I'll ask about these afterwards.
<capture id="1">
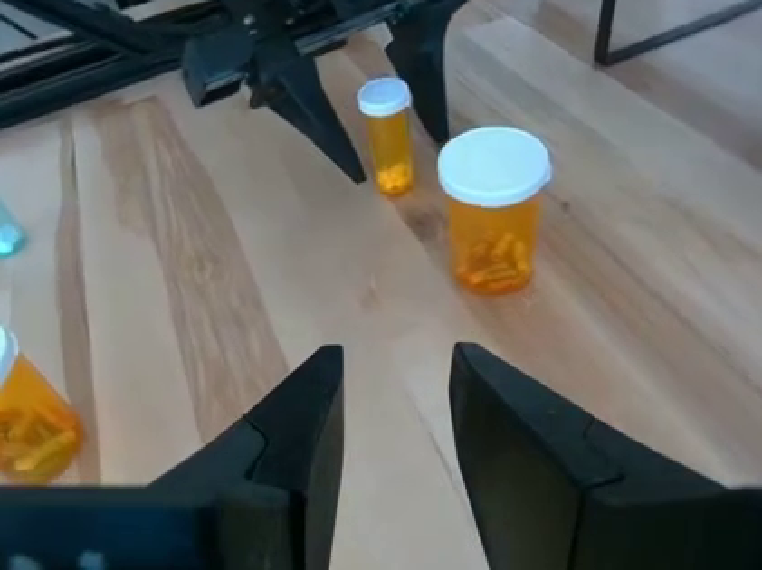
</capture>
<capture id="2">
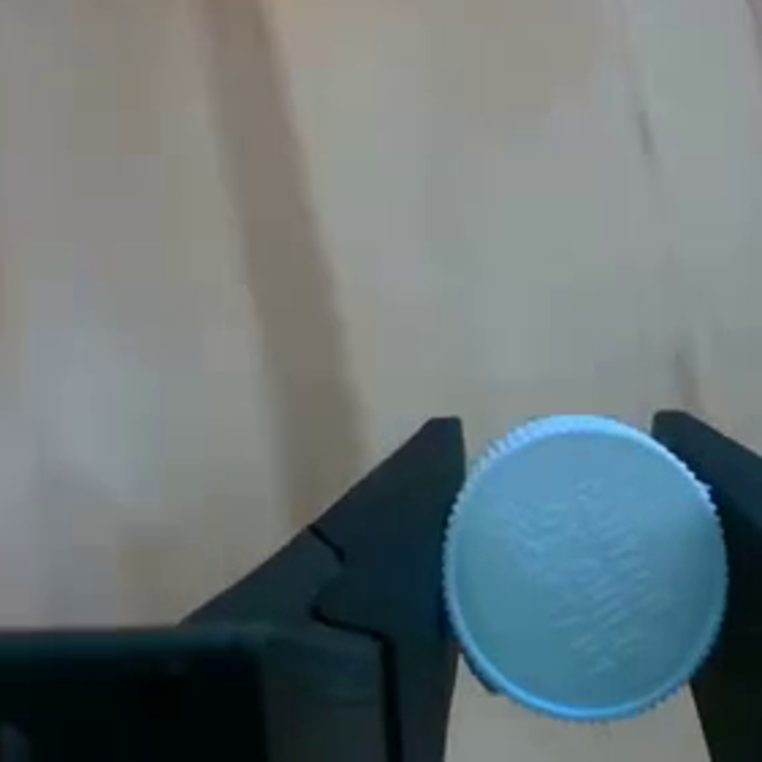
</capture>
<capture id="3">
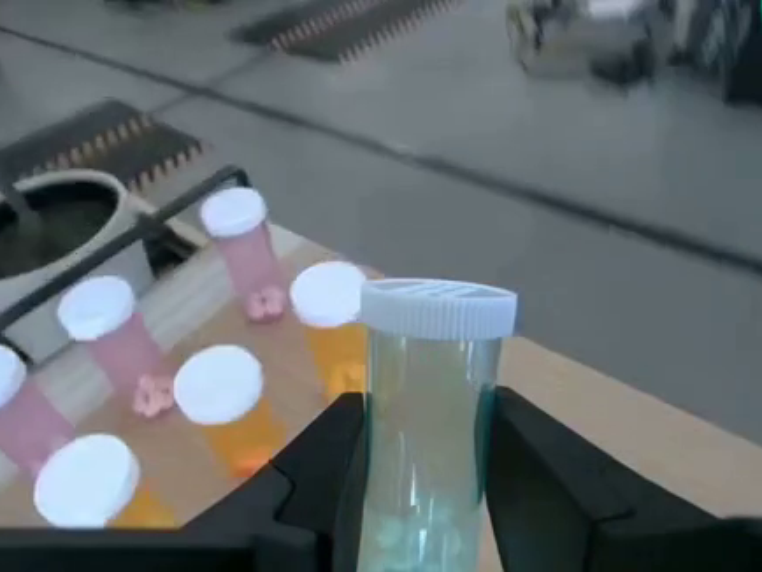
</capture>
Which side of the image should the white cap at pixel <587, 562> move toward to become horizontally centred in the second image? Left
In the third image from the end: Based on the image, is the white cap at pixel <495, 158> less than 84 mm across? Yes
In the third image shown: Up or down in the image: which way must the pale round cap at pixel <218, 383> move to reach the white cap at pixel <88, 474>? Down
